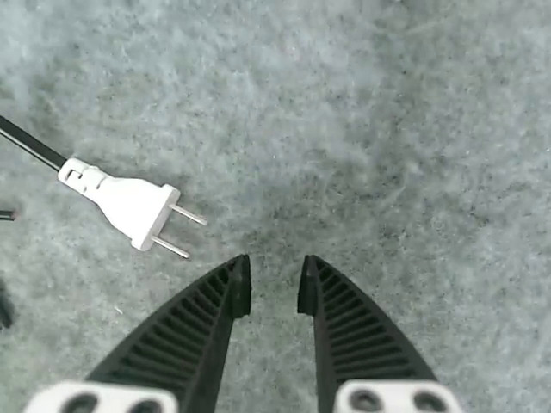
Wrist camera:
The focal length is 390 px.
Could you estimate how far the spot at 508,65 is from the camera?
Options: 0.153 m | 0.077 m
0.153 m
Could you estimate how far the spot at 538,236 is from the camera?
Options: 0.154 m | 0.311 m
0.154 m
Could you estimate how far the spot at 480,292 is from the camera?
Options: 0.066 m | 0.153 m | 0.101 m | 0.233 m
0.153 m
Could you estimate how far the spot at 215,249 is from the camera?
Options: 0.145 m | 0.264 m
0.145 m
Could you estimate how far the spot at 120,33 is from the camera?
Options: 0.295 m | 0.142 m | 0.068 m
0.142 m
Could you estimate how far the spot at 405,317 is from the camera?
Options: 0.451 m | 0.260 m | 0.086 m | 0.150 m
0.150 m
